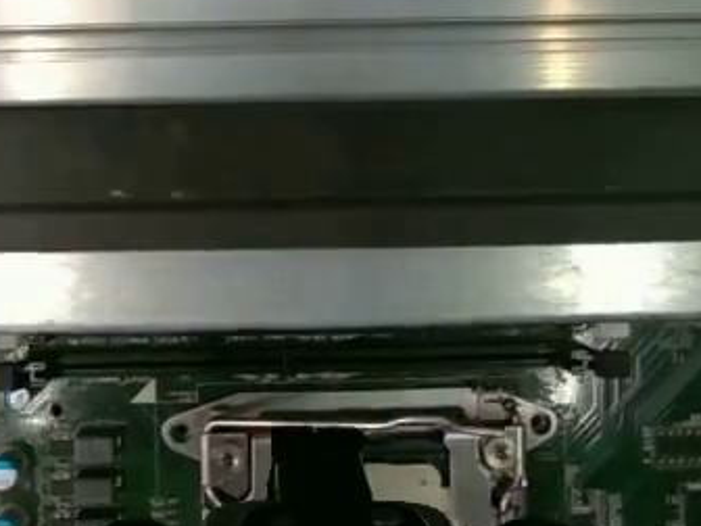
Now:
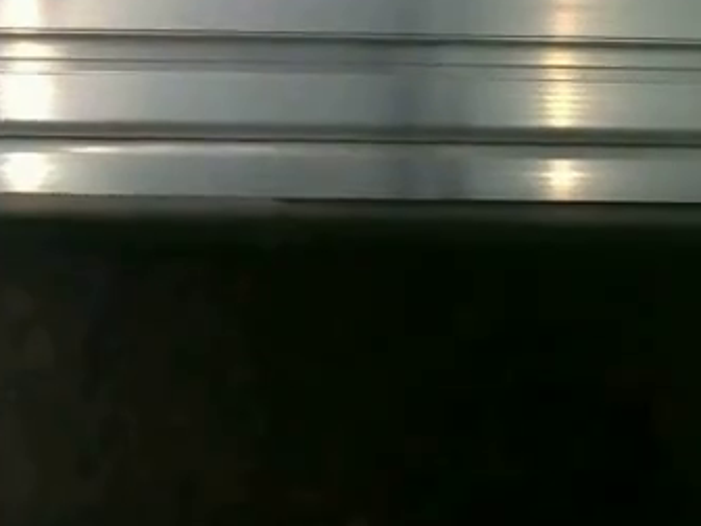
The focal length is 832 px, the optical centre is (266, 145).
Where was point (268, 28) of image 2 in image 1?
[349, 16]
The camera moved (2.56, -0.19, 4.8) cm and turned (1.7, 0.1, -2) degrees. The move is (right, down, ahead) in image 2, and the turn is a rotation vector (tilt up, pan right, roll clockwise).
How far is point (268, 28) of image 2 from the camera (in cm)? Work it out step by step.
Same point in image 1: (349, 16)
Lens distortion: small
With the camera's turn undone = (349, 16) rotated by (-1.7, -0.1, 2) degrees = (351, 44)
Disparity in x = 351 - 268 = 83 px
Pixels from centre = 351 - 266 = 85 px
Depth = (focal length × move right - pixels from centre × move ahead) / disparity = (832 × 2.56 - 85 × 4.8) / 83 = (2129.92 - 408) / 83 = 1721.92 / 83 = 20.7 cm
